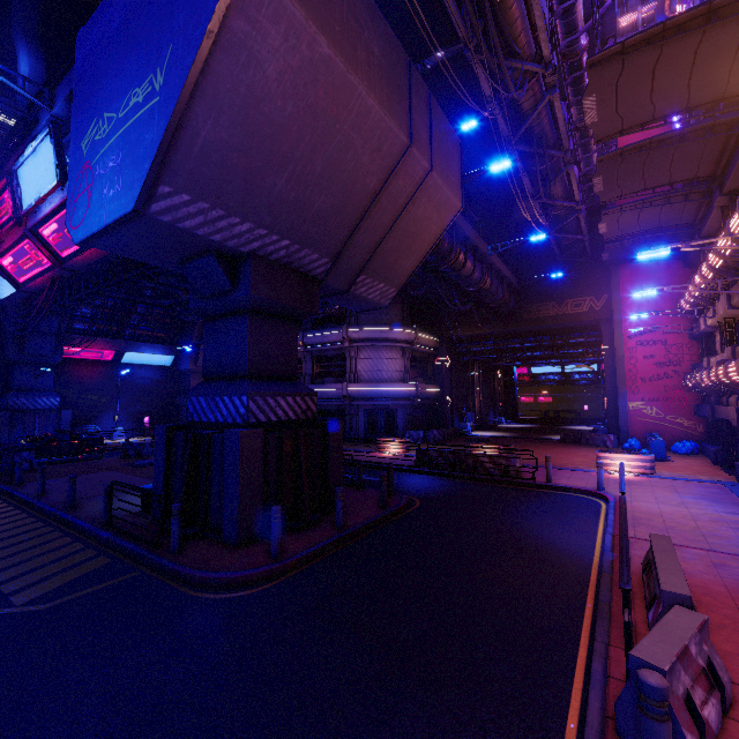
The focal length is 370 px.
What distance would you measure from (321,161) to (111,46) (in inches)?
215

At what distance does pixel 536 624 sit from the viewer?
19.5 ft

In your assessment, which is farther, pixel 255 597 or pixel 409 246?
pixel 409 246

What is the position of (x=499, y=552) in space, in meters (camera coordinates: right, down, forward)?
(3.07, 4.32, 8.72)

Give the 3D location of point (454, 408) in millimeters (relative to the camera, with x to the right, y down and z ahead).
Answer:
(8305, 3785, 36156)

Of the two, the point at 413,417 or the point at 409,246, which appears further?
the point at 413,417

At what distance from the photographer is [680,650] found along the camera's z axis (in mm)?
3746

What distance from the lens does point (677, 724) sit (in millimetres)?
3385

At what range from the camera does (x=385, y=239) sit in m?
12.9

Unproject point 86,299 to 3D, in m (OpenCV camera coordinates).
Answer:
(-17.11, -4.22, 22.30)

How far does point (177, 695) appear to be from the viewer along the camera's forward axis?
15.0 feet

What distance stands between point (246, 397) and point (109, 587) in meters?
4.70

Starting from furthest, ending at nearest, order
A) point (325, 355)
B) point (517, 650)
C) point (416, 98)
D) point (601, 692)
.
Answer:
point (325, 355)
point (416, 98)
point (517, 650)
point (601, 692)

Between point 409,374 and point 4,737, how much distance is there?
2828 cm

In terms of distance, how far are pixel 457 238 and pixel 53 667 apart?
21.5m

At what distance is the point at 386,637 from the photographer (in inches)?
222

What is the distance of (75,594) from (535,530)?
10.6 m

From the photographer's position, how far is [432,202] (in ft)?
43.1

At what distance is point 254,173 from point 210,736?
9.79 m

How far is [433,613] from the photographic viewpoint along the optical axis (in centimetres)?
626

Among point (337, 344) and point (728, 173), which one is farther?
point (337, 344)

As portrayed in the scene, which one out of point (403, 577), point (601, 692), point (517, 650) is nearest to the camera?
point (601, 692)

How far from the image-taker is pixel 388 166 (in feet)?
35.7
